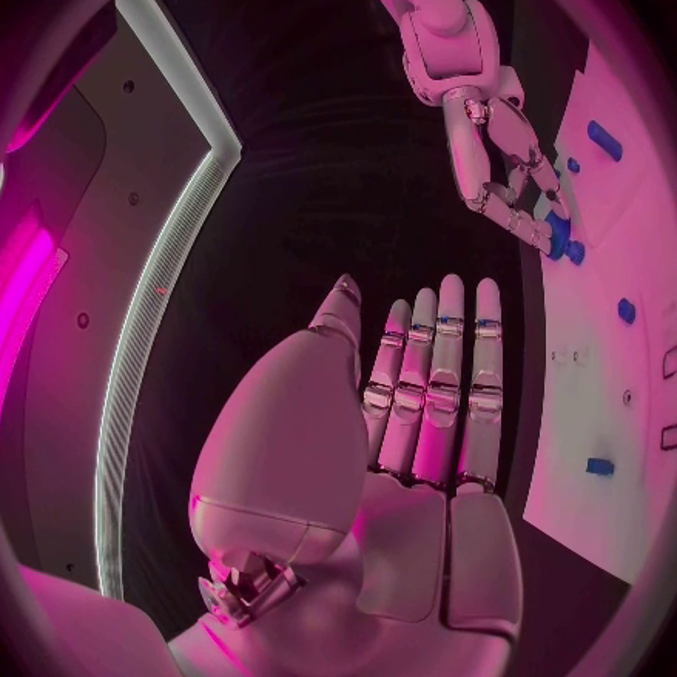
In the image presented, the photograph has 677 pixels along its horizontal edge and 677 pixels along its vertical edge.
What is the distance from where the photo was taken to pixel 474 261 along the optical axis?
0.58 meters

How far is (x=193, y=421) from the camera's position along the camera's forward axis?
2.605ft

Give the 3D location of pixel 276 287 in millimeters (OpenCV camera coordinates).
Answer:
(-245, -163, 807)

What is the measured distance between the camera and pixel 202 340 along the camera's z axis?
2.929ft

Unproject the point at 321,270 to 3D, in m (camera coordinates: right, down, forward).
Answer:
(-0.062, -0.200, 0.755)

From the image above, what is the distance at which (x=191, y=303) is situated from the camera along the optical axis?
3.288 ft

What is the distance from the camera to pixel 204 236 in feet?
3.76

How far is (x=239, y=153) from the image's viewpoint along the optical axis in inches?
50.52

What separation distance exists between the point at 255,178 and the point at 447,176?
3.548 feet

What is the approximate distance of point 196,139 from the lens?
1.00 m

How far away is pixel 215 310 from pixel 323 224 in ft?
1.97

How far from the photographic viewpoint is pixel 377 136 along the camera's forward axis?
85.1 cm

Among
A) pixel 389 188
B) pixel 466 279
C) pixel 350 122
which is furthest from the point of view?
pixel 350 122

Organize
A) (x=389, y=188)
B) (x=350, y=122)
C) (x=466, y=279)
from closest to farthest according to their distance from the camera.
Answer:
(x=466, y=279)
(x=389, y=188)
(x=350, y=122)

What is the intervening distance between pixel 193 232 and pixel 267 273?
85.8cm

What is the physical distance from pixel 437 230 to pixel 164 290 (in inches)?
61.64

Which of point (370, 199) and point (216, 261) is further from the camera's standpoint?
point (216, 261)

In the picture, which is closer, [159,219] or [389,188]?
[389,188]

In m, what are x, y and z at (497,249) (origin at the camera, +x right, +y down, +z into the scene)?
(0.533, -0.245, 0.564)

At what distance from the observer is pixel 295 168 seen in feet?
3.25

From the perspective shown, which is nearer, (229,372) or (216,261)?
(229,372)

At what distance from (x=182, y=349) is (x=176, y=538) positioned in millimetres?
808

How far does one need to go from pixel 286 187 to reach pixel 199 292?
0.65m
